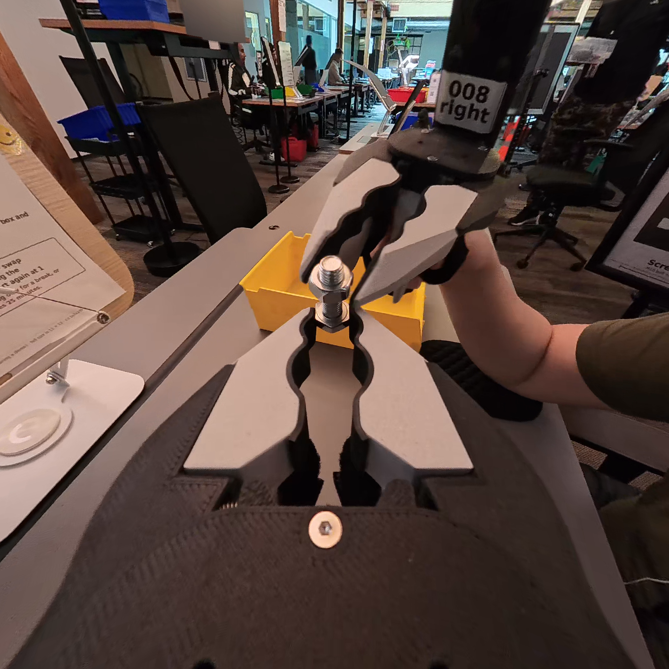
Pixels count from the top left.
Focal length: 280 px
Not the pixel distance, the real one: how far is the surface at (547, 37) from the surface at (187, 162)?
1.629 meters

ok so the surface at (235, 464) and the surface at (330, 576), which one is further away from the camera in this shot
The surface at (235, 464)

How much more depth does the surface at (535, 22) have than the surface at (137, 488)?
0.073 meters

